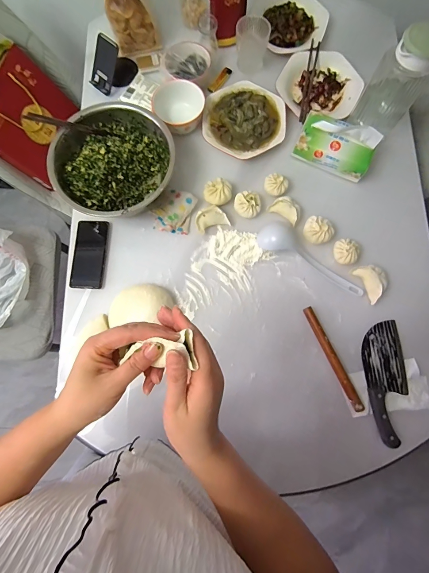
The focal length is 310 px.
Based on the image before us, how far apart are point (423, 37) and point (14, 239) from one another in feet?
3.691

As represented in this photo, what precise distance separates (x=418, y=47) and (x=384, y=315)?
0.510 m

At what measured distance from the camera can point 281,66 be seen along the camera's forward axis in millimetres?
822

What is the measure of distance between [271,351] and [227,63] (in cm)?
77.5

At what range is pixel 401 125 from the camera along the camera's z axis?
766mm

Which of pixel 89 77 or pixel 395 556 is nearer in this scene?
pixel 89 77

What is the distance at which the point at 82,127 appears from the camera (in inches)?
27.83

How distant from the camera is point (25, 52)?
0.917 meters

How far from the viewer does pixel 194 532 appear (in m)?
0.262

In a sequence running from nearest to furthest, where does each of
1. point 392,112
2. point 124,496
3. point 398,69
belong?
point 124,496 → point 398,69 → point 392,112

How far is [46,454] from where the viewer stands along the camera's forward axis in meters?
0.300

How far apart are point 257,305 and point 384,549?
140.2cm

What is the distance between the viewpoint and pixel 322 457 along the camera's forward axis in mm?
627

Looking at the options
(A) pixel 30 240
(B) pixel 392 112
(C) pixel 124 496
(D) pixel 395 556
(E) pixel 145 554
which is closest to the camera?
(E) pixel 145 554

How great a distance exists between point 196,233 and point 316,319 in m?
0.336

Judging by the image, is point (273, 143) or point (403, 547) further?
point (403, 547)

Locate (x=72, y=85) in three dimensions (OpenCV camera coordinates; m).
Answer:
(-0.482, -0.682, 1.040)

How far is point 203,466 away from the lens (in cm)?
30.3

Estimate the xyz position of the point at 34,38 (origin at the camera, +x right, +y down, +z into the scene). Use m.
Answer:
(-0.537, -0.738, 0.912)

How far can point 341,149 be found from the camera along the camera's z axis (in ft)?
2.316

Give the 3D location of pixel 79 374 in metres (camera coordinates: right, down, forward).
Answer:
(-0.128, 0.083, 0.290)

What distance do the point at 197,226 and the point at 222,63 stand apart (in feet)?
1.631

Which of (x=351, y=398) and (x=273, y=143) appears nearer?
(x=351, y=398)
